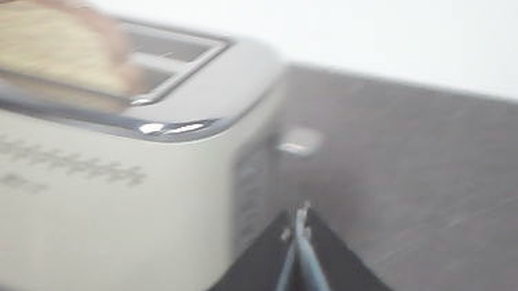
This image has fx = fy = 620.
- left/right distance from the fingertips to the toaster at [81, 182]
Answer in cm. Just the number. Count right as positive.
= -13.0
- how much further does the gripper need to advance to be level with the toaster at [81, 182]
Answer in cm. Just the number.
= 22.9
